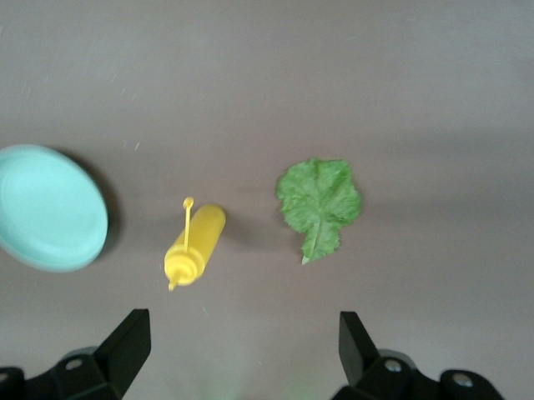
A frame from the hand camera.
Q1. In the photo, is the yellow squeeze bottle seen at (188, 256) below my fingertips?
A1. no

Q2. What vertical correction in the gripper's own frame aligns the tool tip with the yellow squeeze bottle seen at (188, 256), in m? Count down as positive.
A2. 0.026

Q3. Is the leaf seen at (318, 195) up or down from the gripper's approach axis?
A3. up

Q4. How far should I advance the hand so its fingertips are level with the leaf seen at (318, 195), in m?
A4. 0.310

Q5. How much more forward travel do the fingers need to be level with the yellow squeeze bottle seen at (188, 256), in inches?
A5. 7.9

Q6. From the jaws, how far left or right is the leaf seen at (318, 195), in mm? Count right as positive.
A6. 85

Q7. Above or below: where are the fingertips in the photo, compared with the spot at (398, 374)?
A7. above

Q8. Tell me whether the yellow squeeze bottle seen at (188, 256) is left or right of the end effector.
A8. left

